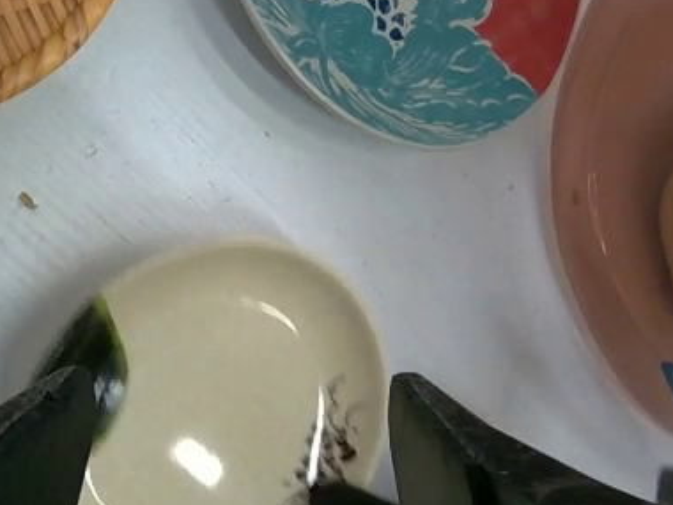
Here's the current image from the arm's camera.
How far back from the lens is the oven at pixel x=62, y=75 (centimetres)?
Not in this picture

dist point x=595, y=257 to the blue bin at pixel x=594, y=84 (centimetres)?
Not in this picture

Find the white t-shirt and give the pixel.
Not in the image

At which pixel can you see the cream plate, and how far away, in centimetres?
x=215, y=436, 27.4cm

